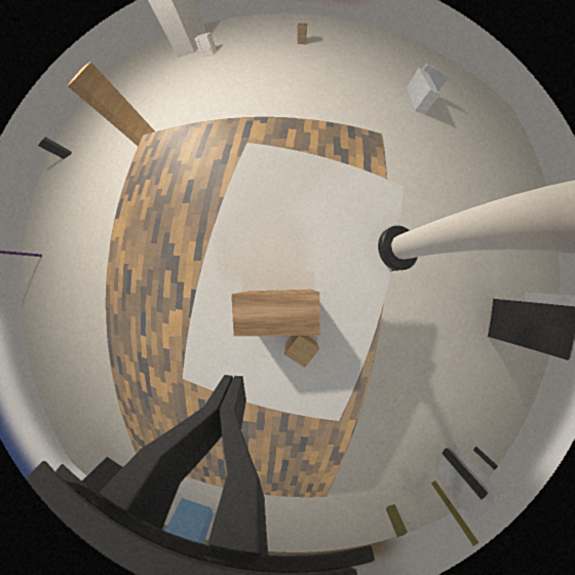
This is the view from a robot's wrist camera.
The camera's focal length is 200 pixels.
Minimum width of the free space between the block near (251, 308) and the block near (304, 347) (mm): 16 mm
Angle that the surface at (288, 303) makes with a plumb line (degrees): 90 degrees
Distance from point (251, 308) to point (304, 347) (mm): 123 mm
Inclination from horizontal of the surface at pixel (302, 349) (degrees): 0 degrees
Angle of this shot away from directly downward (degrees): 2 degrees
